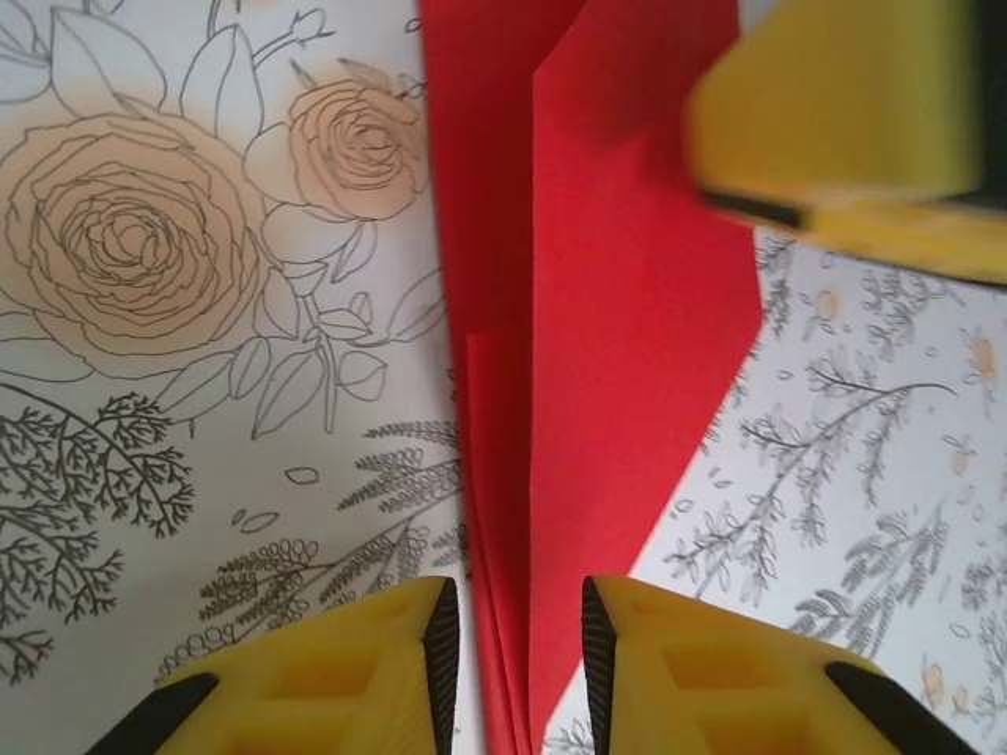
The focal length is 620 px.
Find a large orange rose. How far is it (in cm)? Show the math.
Position in the image: (134, 252)
Opposite edges: (117, 115), (146, 374)
Apparent size = sqrt((146 - 117)^2 + (374 - 115)^2) = 261 px
Real size: about 4.1 cm
Distance from the camera = focal length * real size / apparent size = 620 * 4.1 / 261 = 9.7 cm
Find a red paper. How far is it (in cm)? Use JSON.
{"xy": [649, 315], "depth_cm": 14.3}
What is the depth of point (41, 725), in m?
0.089
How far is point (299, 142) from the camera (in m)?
0.108
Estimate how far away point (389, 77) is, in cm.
11.7
